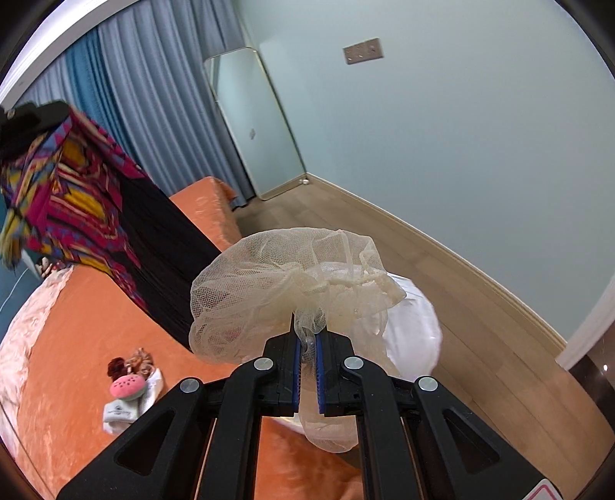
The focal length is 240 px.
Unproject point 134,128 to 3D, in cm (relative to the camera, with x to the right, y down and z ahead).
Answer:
(-139.6, -99.9, 136.3)

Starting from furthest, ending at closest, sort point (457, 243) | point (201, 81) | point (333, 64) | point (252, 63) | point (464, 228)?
point (252, 63), point (201, 81), point (333, 64), point (457, 243), point (464, 228)

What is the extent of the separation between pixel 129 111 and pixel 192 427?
220.4cm

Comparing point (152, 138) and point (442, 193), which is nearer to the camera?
point (442, 193)

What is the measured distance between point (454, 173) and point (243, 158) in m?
1.688

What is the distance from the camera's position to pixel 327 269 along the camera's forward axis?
0.399 feet

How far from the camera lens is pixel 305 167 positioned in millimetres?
2116

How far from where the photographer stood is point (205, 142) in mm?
1704

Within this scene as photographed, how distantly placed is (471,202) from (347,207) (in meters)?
0.915

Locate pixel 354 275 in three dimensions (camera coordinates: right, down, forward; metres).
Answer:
(0.025, 0.014, 0.124)

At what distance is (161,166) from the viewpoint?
5.350 feet

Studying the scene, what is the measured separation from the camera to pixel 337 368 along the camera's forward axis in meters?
0.076

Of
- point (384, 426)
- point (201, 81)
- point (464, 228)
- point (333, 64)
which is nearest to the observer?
point (384, 426)

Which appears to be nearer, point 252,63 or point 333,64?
point 333,64

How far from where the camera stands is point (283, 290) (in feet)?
0.364

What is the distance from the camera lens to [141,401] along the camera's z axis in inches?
10.50

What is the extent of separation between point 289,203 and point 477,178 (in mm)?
1440

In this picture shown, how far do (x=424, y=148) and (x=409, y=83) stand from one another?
266mm

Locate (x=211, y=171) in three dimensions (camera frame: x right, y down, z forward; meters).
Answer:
(-0.808, -0.666, 1.834)

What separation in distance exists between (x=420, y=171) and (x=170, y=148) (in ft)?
5.971

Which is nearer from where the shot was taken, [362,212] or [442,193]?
[442,193]

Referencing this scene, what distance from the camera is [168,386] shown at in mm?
301

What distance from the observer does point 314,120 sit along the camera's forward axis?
147.7 centimetres
